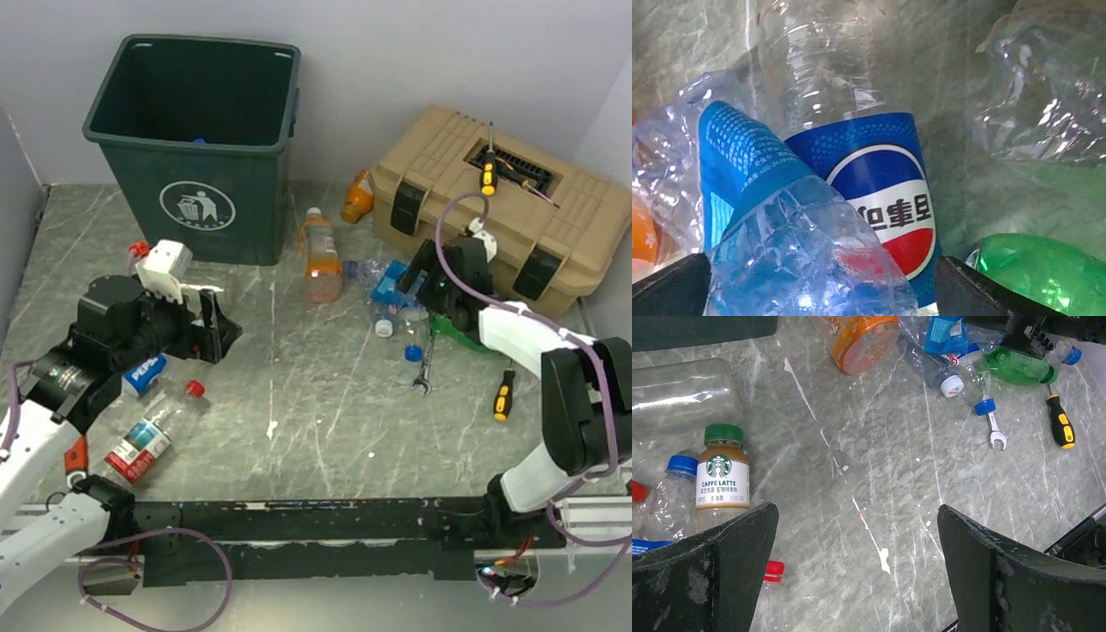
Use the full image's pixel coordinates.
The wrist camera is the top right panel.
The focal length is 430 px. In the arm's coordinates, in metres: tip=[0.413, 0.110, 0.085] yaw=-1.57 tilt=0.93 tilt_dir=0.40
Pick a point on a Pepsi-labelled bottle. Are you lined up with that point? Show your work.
Pepsi-labelled bottle: at (877, 184)
Going straight down, the gripper lands at: (822, 264)
Offset right in the picture: about 0.012 m
Offset up in the picture: about 0.028 m
Picture right, in the arm's axes = (cos(yaw), sin(yaw)) = (cos(-1.57), sin(-1.57)) = (0.001, -1.000)
Picture up, in the arm's axes = (-sin(yaw), cos(yaw)) = (1.000, 0.001)
Move = offset right * picture right + offset up * picture up = 0.012 * (0.001, -1.000) + 0.028 * (1.000, 0.001) = (0.028, -0.012) m
Goal = tip + move = (0.413, 0.110) + (0.028, -0.012) = (0.441, 0.098) m
Distance to move = sqrt(0.028^2 + (-0.012)^2) = 0.030 m
Lined up (within 0.02 m)? 0.030 >= 0.02, so no
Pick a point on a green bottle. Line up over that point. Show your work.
Green bottle: at (1102, 291)
Going straight down, the gripper lands at: (822, 264)
Offset right in the picture: about 0.088 m
Offset up in the picture: about -0.014 m
Picture right, in the arm's axes = (cos(yaw), sin(yaw)) = (cos(-1.57), sin(-1.57)) = (0.001, -1.000)
Picture up, in the arm's axes = (-sin(yaw), cos(yaw)) = (1.000, 0.001)
Move = offset right * picture right + offset up * picture up = 0.088 * (0.001, -1.000) + (-0.014) * (1.000, 0.001) = (-0.014, -0.088) m
Goal = tip + move = (0.413, 0.110) + (-0.014, -0.088) = (0.399, 0.022) m
Distance to move = sqrt((-0.014)^2 + (-0.088)^2) = 0.089 m
Lined up already (within 0.02 m)? 0.089 >= 0.02, so no
